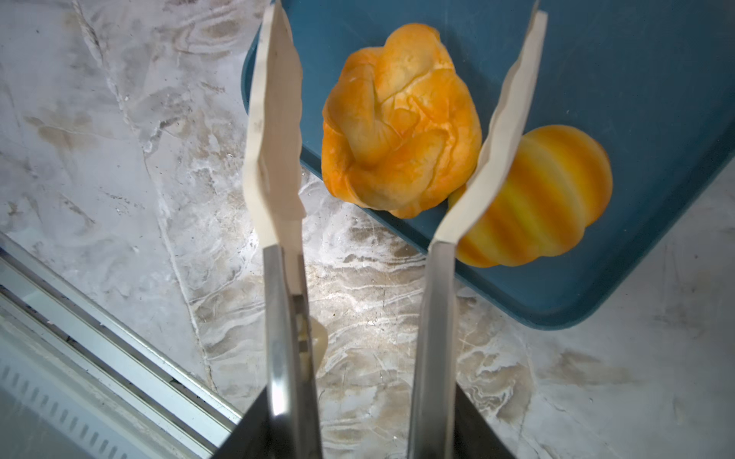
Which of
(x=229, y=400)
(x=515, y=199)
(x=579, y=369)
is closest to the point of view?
(x=515, y=199)

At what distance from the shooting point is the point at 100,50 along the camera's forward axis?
0.190 metres

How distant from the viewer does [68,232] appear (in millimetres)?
214

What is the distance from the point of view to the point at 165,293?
21.2cm

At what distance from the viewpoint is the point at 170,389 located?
22.4 cm

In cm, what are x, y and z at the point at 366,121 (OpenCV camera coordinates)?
(0.2, -4.8, 12.4)

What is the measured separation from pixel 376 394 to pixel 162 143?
0.245 metres

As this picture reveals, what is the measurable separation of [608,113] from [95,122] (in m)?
0.358

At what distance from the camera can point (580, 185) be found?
0.398ft

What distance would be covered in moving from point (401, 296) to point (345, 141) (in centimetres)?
11.3

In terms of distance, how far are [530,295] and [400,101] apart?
0.488ft

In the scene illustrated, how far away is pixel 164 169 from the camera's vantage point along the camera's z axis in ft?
0.647

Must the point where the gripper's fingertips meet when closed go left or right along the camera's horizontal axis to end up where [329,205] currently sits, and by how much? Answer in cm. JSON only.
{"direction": "left", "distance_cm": 2.4}

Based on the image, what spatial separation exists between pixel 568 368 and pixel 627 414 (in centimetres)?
5.2

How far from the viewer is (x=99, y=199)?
207 millimetres

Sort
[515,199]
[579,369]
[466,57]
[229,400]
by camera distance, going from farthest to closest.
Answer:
[229,400] > [579,369] > [466,57] > [515,199]

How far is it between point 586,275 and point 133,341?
0.356 meters

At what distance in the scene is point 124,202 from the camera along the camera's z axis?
0.673 feet

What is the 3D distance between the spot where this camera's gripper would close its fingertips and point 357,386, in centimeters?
12.7

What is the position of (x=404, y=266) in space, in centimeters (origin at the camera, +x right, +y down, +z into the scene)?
(3.0, 2.6, 18.7)

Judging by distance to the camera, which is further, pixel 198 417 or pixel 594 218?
pixel 198 417

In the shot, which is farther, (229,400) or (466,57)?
(229,400)

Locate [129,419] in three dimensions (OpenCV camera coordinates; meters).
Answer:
(-0.207, 0.159, 0.229)

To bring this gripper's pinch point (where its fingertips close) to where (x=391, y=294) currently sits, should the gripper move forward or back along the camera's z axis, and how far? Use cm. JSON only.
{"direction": "forward", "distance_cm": 9.5}

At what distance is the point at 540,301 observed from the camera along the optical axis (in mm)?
177

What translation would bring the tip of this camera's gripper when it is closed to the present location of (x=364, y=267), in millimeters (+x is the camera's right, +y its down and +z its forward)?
(1, -23, 95)

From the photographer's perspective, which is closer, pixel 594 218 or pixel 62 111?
pixel 594 218
